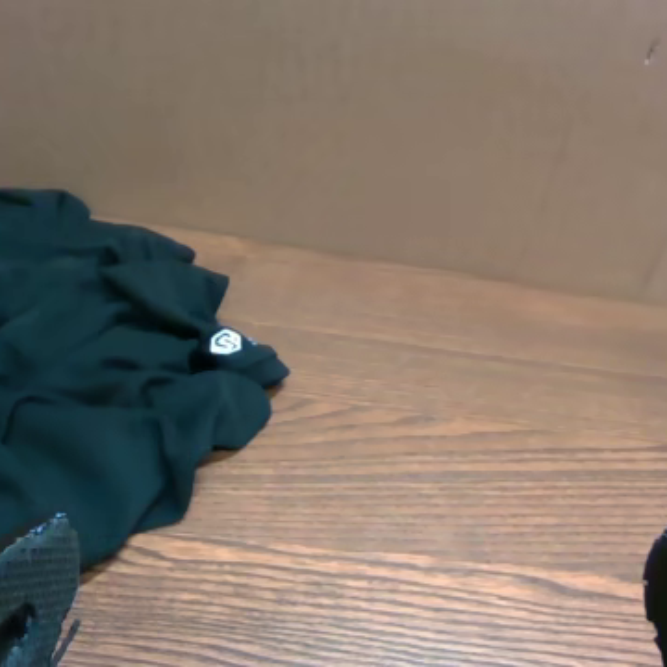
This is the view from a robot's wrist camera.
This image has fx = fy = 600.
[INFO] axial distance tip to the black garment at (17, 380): 203 millimeters.
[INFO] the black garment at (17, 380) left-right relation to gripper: Left.
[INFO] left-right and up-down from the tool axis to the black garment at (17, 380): Left: 186 millimeters, down: 90 millimeters.
